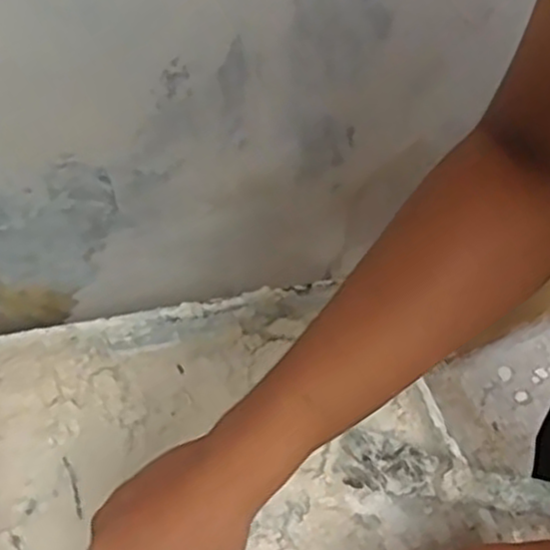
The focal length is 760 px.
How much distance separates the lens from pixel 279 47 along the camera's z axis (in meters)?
0.60

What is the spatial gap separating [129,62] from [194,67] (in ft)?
0.17

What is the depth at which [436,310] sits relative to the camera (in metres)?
0.40

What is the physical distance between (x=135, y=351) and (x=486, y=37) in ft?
1.34

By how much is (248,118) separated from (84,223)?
0.528ft

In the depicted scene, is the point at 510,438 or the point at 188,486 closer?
the point at 188,486

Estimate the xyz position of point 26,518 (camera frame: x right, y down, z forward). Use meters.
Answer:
(-0.180, 0.177, 0.550)

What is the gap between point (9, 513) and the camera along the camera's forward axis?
1.808 feet

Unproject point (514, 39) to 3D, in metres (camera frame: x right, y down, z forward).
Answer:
(0.216, -0.212, 0.692)

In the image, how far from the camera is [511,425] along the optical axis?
4.017 feet

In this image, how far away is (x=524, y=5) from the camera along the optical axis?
0.67m

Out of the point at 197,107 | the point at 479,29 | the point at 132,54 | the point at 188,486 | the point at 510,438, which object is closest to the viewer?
the point at 188,486

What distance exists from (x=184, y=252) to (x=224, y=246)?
4.1cm

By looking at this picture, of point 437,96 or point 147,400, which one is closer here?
point 147,400

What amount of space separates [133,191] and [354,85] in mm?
209

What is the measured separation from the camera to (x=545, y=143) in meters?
0.39

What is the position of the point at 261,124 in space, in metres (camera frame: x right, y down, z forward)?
(-0.011, -0.126, 0.648)

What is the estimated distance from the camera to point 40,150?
22.46 inches

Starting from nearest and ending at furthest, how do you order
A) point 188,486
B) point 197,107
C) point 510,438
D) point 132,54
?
point 188,486 < point 132,54 < point 197,107 < point 510,438

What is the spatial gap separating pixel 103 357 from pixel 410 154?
367 mm

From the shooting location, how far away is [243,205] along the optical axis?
0.71m

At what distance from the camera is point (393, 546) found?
541mm

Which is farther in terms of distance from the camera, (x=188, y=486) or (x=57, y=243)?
(x=57, y=243)
